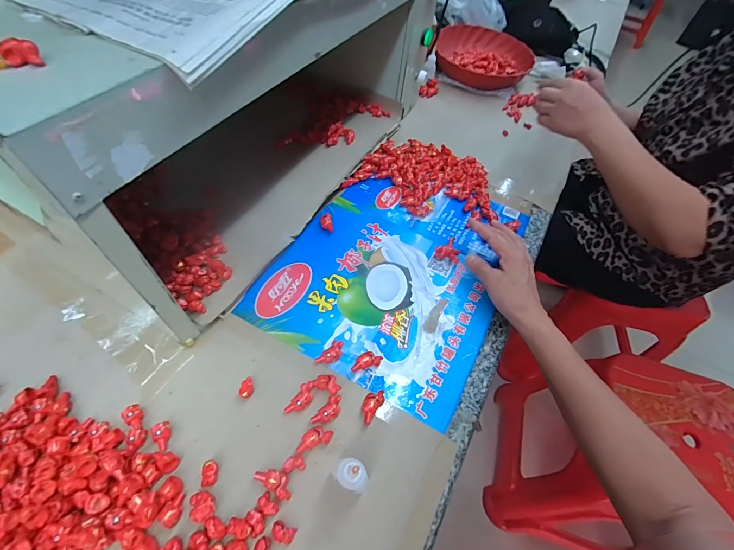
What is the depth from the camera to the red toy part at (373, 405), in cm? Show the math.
Opposite edges: (383, 391), (363, 422)
Real size across the view ≈ 4.0 cm
Size in pixels = √((383 − 363)² + (422 − 391)²) = 37 px
Focal length ≈ 340 px
Distance from the camera = focal length × real size ÷ size in pixels = 340 × 4.0 ÷ 37 = 36.8 cm
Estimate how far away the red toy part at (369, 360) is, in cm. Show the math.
Opposite edges: (352, 366), (382, 358)
Real size across the view ≈ 3.8 cm
Size in pixels = √((382 − 352)² + (366 − 358)²) = 31 px
Distance from the camera = focal length × real size ÷ size in pixels = 340 × 3.8 ÷ 31 = 41.7 cm
